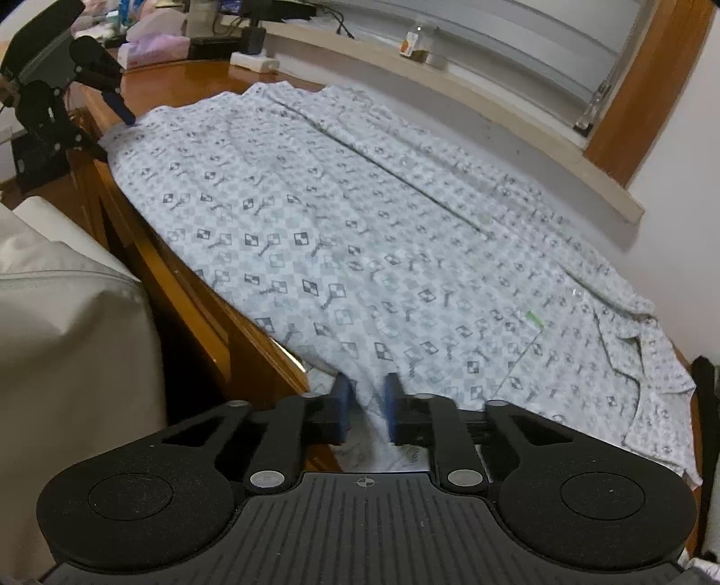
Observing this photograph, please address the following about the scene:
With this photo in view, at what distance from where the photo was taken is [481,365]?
0.640 feet

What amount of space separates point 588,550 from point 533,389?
0.18 meters

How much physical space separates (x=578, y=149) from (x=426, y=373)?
0.44 meters

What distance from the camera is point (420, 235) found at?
0.27 metres

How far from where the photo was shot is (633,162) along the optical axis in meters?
0.31

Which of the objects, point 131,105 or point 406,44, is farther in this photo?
point 406,44

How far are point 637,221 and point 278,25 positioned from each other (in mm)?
736

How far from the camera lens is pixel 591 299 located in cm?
30.1

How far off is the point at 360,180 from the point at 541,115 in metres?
0.38

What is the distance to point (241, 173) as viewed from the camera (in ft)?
0.83

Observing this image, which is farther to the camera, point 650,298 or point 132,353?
point 650,298

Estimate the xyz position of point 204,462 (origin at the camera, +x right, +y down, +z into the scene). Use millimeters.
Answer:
(-33, 33, 57)

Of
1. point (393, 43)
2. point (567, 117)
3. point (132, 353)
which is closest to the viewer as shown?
point (132, 353)

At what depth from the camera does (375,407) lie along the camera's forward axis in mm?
137

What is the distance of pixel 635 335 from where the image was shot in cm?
28.6

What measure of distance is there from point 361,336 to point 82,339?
196 mm

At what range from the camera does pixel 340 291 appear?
194mm

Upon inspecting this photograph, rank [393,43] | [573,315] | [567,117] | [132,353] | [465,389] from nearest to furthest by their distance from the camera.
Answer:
[465,389] < [132,353] < [573,315] < [567,117] < [393,43]

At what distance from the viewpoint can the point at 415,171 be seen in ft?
1.14

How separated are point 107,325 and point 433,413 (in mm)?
240

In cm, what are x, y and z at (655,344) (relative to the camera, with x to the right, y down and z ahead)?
(34.3, 5.2, 29.0)

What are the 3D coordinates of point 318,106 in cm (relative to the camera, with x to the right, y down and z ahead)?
(-7.2, -28.4, 43.2)

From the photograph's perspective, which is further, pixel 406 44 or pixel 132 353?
pixel 406 44
